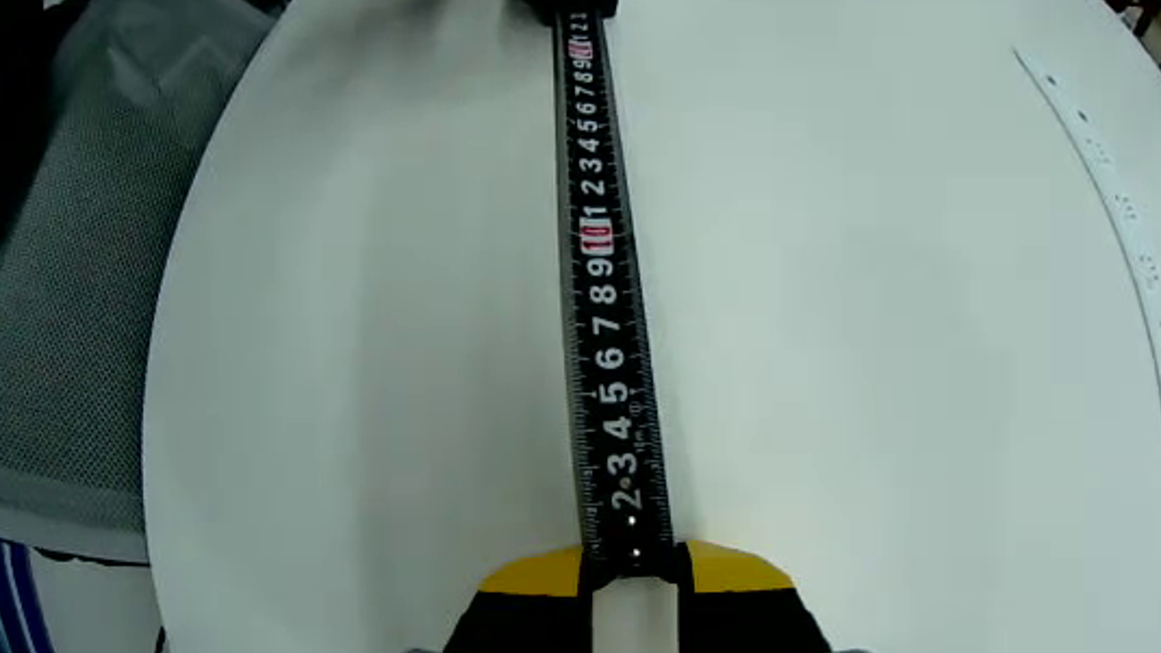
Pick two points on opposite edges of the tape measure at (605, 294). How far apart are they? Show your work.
Real size: about 2.1 cm
Edges: (565, 299), (639, 290)
Size in pixels = sqrt((639 - 565)^2 + (299 - 290)^2) = 75 px
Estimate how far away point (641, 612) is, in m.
0.116
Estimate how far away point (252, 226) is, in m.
0.161
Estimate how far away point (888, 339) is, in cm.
13.8
